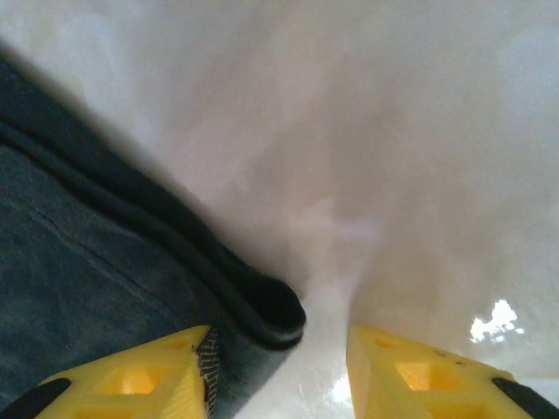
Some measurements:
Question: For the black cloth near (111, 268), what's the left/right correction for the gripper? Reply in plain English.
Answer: The horizontal offset in the image from the tool tip to the black cloth near (111, 268) is 54 mm to the left.

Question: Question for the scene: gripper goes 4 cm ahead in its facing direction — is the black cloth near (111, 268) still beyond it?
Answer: no

